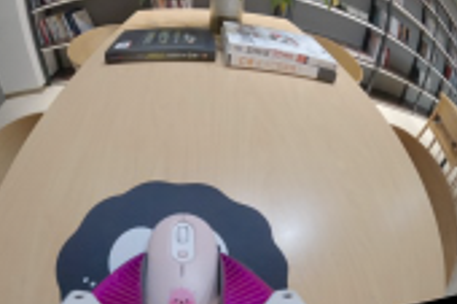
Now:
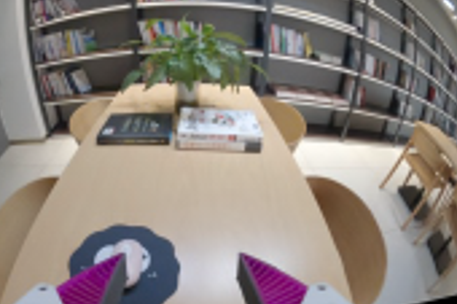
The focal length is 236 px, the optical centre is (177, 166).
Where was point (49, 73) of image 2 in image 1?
[47, 17]
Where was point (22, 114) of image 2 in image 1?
[18, 63]
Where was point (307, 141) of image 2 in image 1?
hidden
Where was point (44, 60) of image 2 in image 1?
[41, 4]
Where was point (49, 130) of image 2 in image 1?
[48, 77]
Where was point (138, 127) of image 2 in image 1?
[167, 39]
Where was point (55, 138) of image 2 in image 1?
[54, 85]
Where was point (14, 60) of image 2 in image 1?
[9, 8]
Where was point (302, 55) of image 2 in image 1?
[329, 3]
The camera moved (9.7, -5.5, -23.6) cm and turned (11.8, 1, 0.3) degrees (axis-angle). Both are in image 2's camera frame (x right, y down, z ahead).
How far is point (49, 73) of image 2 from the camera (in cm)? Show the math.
In image 1: (47, 17)
Lens distortion: too large to triangulate
Estimated depth ≈ 206.5 cm
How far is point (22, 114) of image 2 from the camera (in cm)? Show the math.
In image 1: (18, 63)
Lens distortion: too large to triangulate
Estimated depth ≈ 212.1 cm
